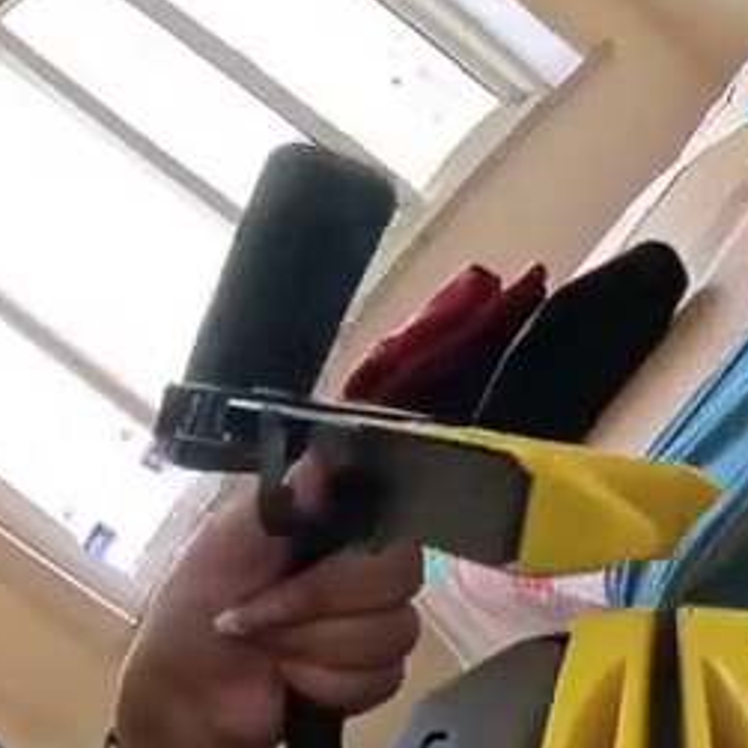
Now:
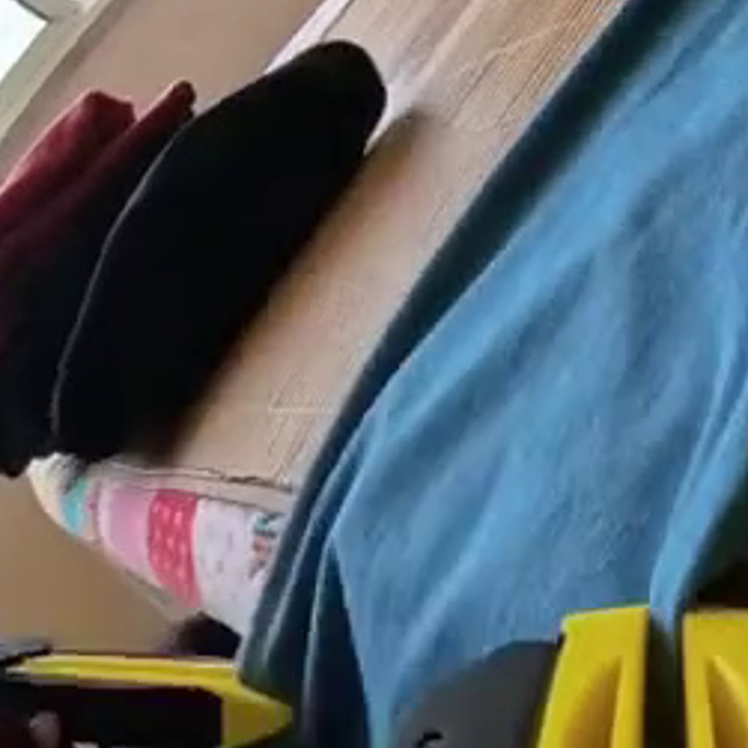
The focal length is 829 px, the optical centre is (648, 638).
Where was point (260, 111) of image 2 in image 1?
[599, 288]
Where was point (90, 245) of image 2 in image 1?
[474, 370]
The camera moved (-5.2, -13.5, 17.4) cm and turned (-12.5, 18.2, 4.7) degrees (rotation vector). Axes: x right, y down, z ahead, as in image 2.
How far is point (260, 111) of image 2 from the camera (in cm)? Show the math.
Match in image 1: (599, 288)
Lens distortion: too large to triangulate
Depth by eye ≈ 37.1 cm
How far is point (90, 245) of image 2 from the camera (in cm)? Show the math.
Match in image 1: (474, 370)
Lens distortion: too large to triangulate
Depth by eye ≈ 46.2 cm
